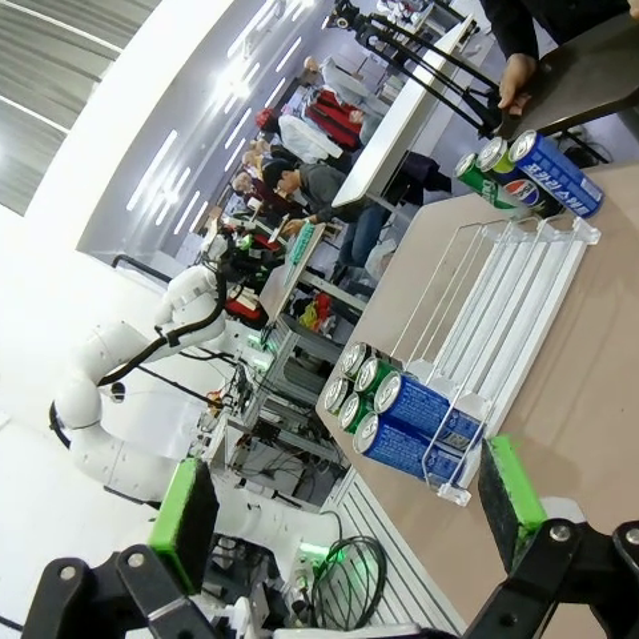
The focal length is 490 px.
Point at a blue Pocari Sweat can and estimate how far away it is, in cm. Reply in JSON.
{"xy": [406, 400], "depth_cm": 53.0}
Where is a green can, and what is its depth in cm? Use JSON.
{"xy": [358, 405], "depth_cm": 60.6}
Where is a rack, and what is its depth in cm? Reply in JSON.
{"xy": [477, 346], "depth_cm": 67.9}
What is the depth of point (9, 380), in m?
3.422
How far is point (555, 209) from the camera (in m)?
0.647
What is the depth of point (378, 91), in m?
4.973
